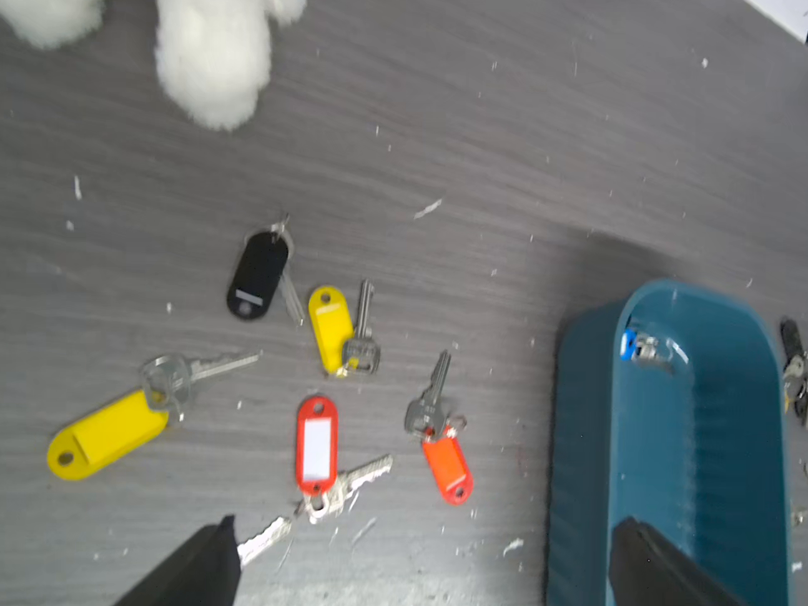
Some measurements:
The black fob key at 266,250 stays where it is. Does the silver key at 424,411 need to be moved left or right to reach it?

left

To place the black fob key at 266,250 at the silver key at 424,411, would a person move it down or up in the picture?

down

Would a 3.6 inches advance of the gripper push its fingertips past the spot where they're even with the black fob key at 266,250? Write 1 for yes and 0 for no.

0

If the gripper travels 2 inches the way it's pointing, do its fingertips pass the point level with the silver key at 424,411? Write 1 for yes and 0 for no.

0

